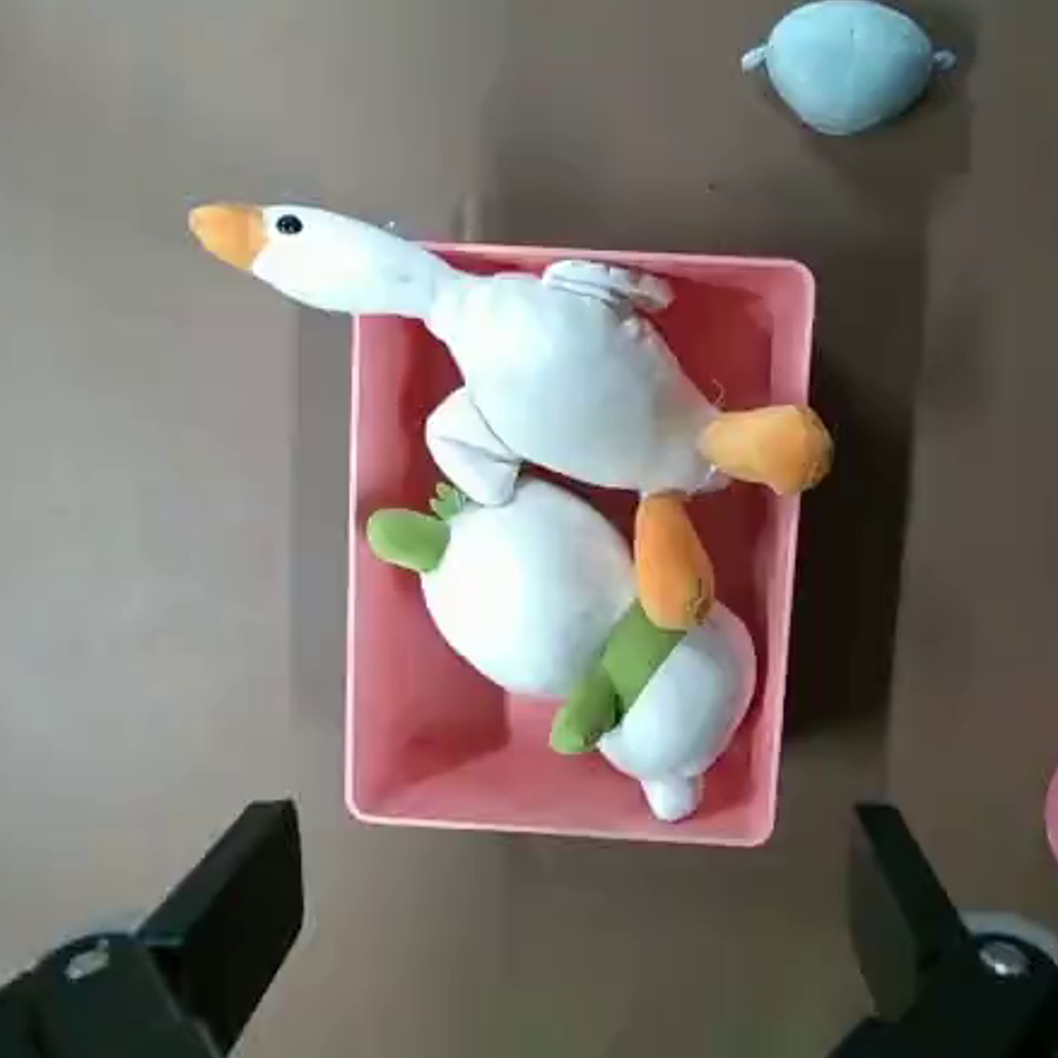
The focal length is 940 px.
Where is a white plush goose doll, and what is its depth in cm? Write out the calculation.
Position in the image: (577, 391)
Endpoints: (427, 437), (582, 262)
Span in the image = sqrt((582 - 427)^2 + (437 - 262)^2) = 234 px
Actual span ≈ 12.9 cm
Distance = focal length * actual span / span in the image = 940 * 12.9 / 234 = 51.8 cm
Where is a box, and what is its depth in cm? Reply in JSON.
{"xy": [444, 748], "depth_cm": 59.8}
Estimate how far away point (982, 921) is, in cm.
62.2
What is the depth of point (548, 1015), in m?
0.643
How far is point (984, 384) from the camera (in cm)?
58.3
